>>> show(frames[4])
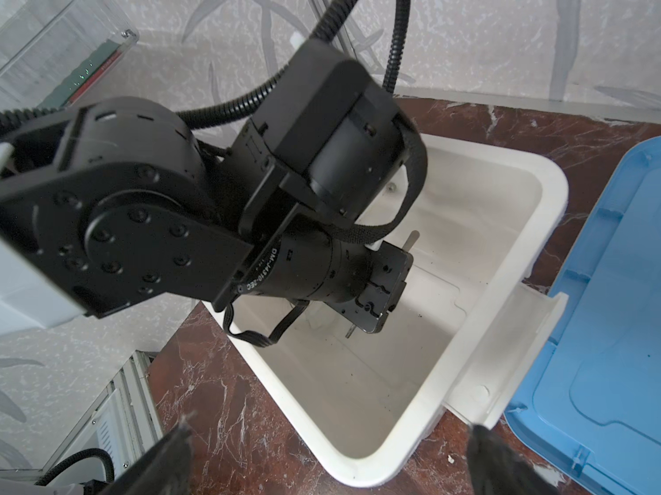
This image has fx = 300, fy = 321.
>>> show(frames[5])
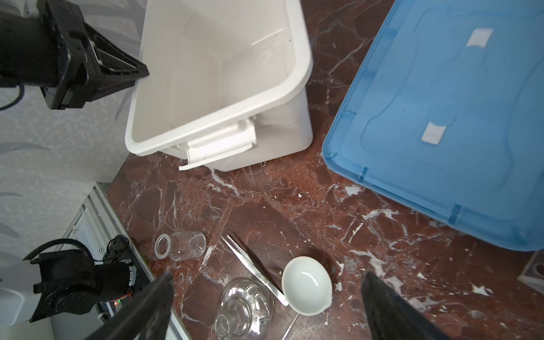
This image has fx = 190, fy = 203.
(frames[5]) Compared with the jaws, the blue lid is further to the right in the image.
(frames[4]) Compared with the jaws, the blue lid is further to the right in the image.
